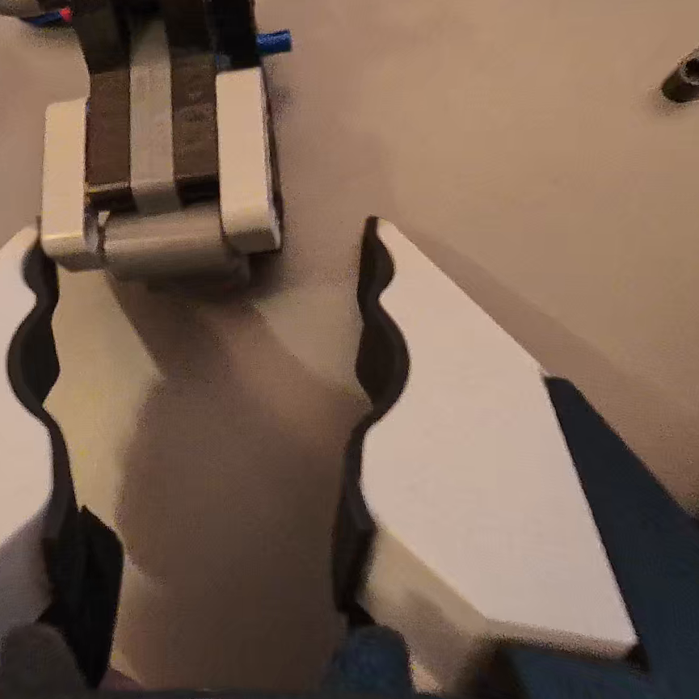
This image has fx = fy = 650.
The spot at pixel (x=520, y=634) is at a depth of 0.068 meters.
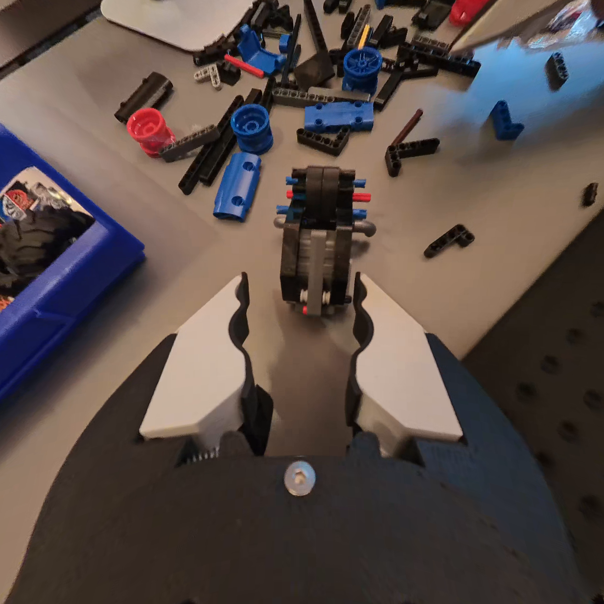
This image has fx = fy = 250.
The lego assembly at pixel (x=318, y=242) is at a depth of 0.127 meters.
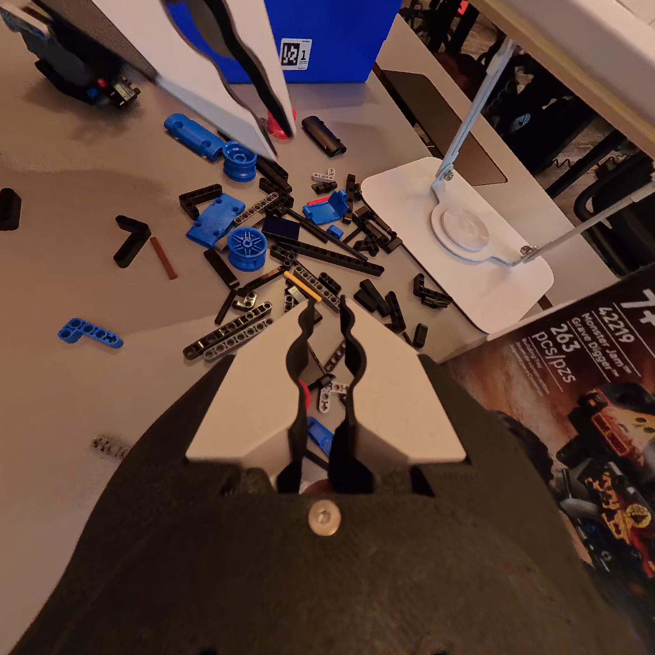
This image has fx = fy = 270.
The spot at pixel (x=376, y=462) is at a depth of 0.071 meters.
